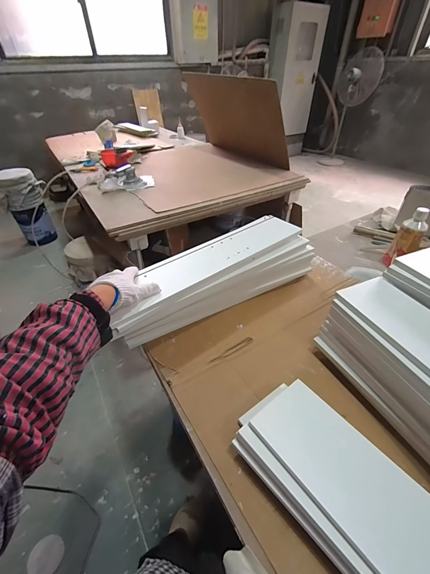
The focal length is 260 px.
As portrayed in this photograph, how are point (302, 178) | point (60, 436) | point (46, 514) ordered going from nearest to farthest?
point (46, 514) → point (60, 436) → point (302, 178)

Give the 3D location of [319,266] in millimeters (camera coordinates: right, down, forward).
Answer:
(341, -66, 857)

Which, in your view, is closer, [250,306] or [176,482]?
[250,306]

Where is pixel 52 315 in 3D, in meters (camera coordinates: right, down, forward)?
(-0.214, 0.038, 0.344)

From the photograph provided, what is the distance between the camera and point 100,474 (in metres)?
1.106

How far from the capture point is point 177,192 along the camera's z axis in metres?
2.020

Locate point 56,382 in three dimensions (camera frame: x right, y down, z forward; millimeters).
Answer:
(-181, 109, 295)

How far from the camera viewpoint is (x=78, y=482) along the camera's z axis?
42.54 inches

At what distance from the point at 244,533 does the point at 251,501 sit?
0.038m

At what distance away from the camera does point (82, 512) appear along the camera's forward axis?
3.338ft

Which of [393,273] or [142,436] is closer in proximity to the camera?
[393,273]

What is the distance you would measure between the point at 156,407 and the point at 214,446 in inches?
38.93

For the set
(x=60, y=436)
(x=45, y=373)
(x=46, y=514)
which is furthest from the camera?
(x=60, y=436)

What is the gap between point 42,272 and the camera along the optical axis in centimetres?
198.3

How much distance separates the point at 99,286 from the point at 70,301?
67 millimetres

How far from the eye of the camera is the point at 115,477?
1.095 meters

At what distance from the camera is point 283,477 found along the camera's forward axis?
14.76 inches

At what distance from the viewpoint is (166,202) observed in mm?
1869

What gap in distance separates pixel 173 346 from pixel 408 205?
0.965 metres

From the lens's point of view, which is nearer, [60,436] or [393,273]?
[393,273]

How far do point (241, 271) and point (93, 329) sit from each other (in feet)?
1.218

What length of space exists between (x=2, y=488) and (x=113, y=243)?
1.572m

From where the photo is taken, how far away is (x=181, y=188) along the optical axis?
205.9 cm
